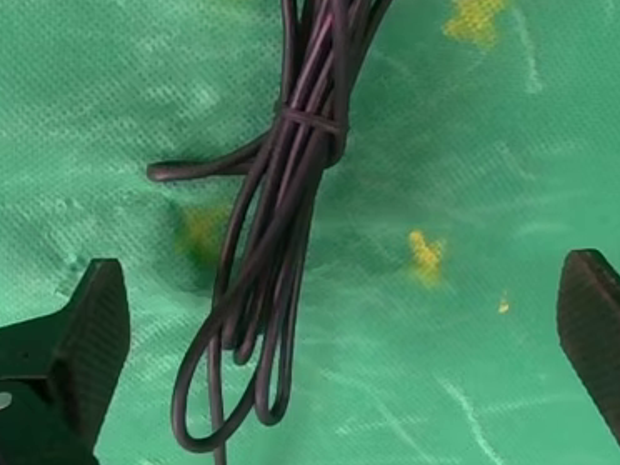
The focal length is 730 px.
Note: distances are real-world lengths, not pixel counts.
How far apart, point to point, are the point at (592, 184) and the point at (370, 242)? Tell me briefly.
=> Roughly 2.1 inches.
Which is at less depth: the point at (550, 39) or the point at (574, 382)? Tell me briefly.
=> I'd say the point at (550, 39).
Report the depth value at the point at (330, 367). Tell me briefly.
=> About 7.1 inches from the camera.
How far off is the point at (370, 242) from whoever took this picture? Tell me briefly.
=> Around 6.6 inches.
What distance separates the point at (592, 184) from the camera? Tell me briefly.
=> It's 6.7 inches away.
